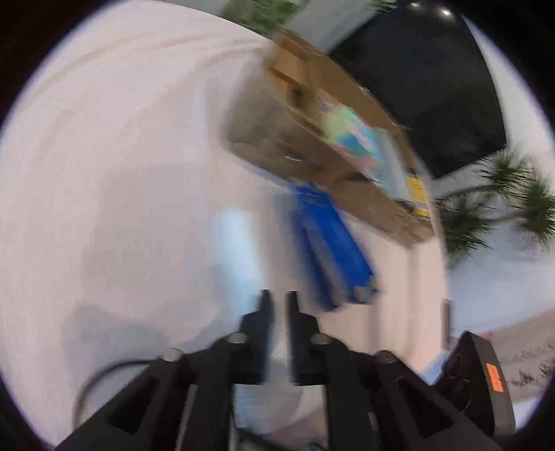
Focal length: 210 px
closer to camera (the pink table seen at column 104, row 173 vs pixel column 268, row 318):
Pixel column 268, row 318
pixel column 441, row 217 depth value:
1167 millimetres
nearer item, pixel column 201, row 188 vs pixel column 262, row 210:
Pixel column 201, row 188
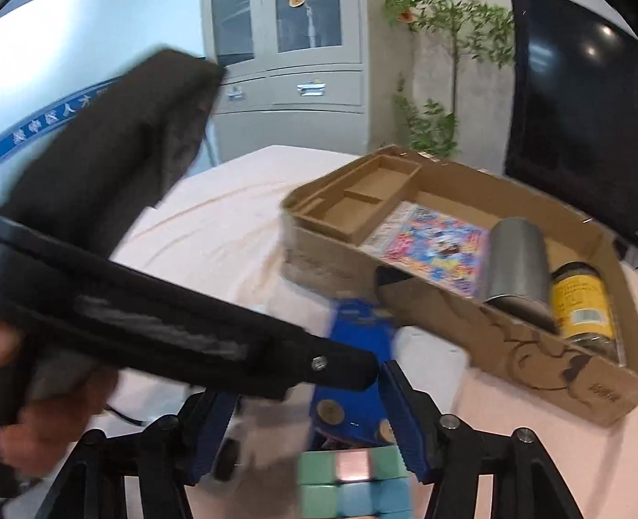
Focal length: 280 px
pixel column 341, row 149 depth value:
841 millimetres
nearer item, pixel column 498, row 158 vs pixel column 171, row 395:
Pixel column 171, row 395
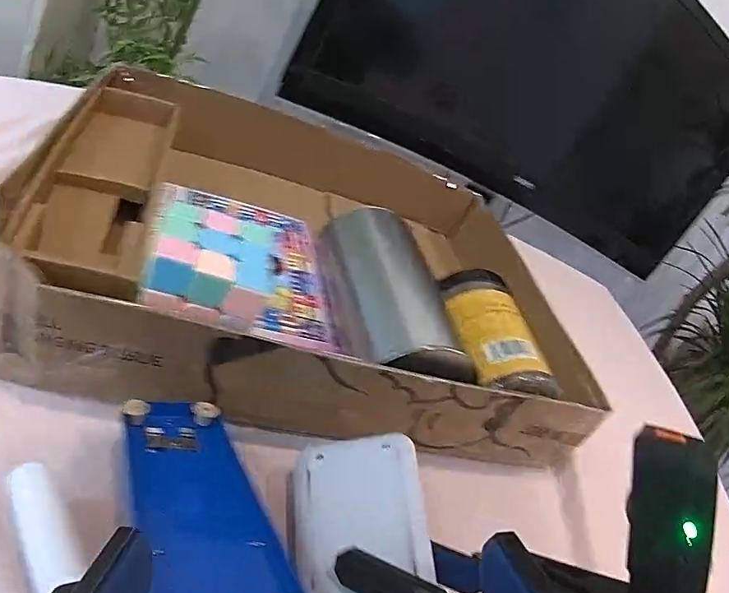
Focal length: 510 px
pixel column 75, row 69 depth value:
805 millimetres
nearer item, the metal cylinder seen at column 385, row 288 vs the white tube seen at column 40, row 526:
The white tube
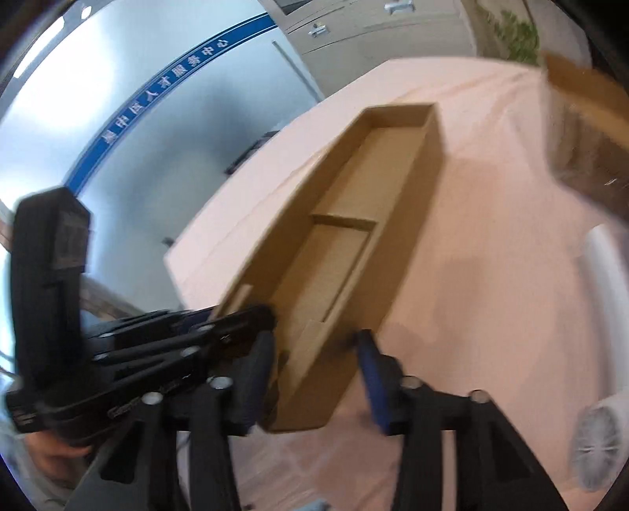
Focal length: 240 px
pixel column 260, row 370 depth value:
79 millimetres
nearer item, pixel column 234, row 296 vs pixel column 447, row 140:
Pixel column 234, row 296
